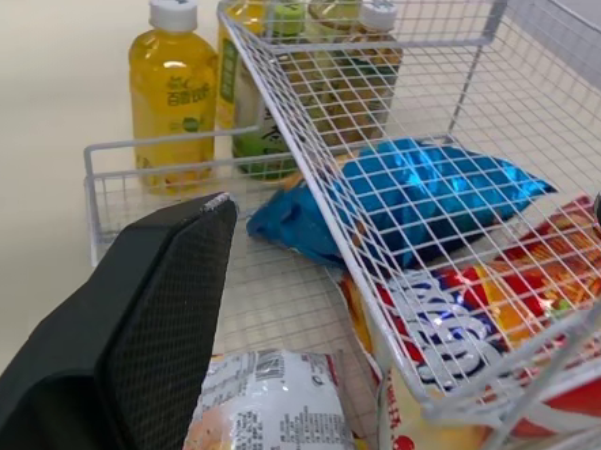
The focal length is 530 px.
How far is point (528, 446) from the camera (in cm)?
26.4
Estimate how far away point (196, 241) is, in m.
0.080
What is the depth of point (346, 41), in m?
0.414
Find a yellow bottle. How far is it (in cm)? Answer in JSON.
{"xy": [173, 63], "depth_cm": 35.3}
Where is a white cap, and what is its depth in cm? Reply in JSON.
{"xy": [378, 14], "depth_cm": 40.6}
